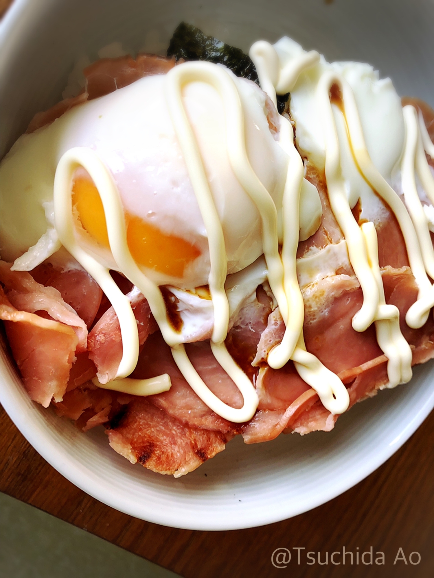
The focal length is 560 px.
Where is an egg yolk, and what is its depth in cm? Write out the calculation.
Pixel: (137, 234)
Endpoints: (72, 196), (185, 265)
Size in pixels = √((185 - 72)² + (265 - 196)²) = 132 px
True size ≈ 3.6 cm
Depth = focal length × true size / size in pixels = 560 × 3.6 / 132 = 15.3 cm
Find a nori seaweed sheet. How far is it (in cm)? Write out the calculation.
Pixel: (214, 54)
Endpoints: (174, 32), (288, 94)
Size in pixels = √((288 - 174)² + (94 - 32)²) = 130 px
True size ≈ 4.3 cm
Depth = focal length × true size / size in pixels = 560 × 4.3 / 130 = 18.5 cm
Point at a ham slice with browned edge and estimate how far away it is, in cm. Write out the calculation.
Pixel: (162, 440)
Endpoints: (108, 429), (218, 452)
Size in pixels = √((218 - 108)² + (452 - 429)²) = 112 px
True size ≈ 3.4 cm
Depth = focal length × true size / size in pixels = 560 × 3.4 / 112 = 17.0 cm
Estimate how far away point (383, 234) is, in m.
0.176
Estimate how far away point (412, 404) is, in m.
0.183
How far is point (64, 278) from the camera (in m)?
0.160
